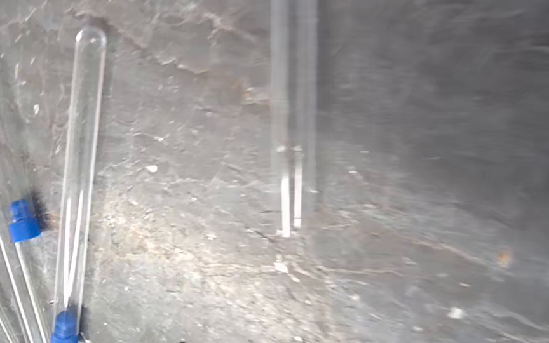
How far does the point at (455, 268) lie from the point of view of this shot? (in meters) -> About 0.187 m.
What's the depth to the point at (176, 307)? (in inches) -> That's 8.1 in.
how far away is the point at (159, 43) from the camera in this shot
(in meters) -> About 0.189 m from the camera.
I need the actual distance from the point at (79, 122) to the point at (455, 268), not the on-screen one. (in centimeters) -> About 17.0 cm, straight-line.
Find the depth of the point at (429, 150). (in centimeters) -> 18.2 cm from the camera.
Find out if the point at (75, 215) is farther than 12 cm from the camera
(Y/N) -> Y.
